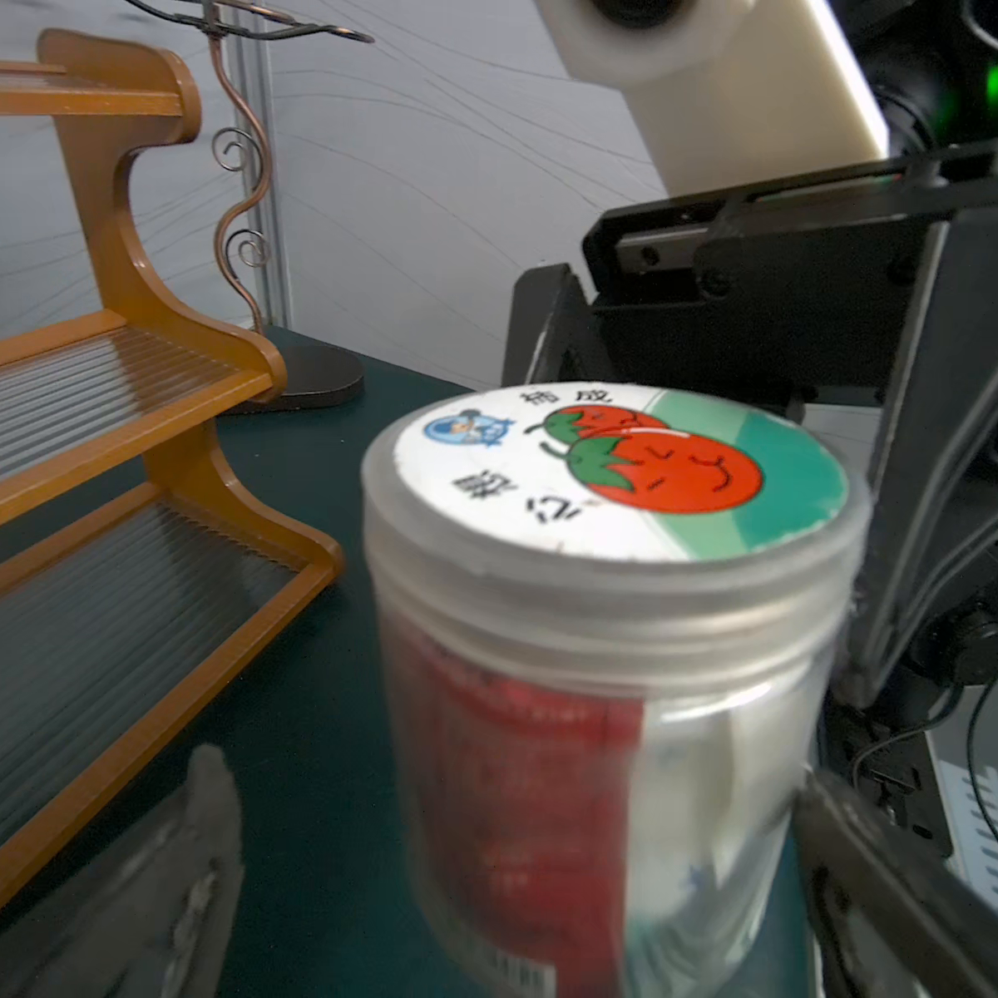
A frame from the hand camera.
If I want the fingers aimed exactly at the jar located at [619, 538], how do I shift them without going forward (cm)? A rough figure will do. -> right 1 and up 5
